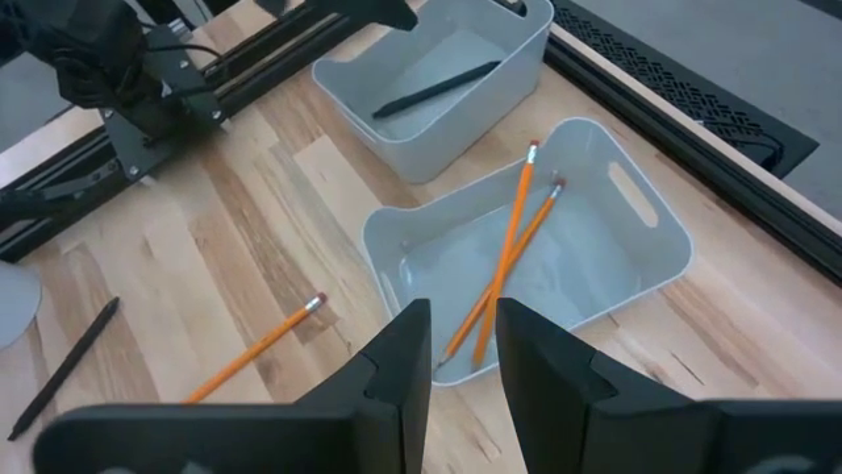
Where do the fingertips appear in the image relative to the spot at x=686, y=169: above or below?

In the image, the fingertips are below the spot at x=686, y=169.

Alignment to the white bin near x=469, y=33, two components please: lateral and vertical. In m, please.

Move 0.040 m to the right and 0.103 m up to align with the white bin near x=469, y=33.

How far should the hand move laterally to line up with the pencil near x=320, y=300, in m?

Around 0.103 m to the left.

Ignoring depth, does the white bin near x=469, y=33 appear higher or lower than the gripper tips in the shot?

In the shot, the white bin near x=469, y=33 appears higher than the gripper tips.

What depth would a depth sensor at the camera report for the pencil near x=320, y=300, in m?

About 0.382 m.

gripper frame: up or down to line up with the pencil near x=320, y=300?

In the end effector's frame, pointing straight at the pencil near x=320, y=300 requires the gripper to move down.

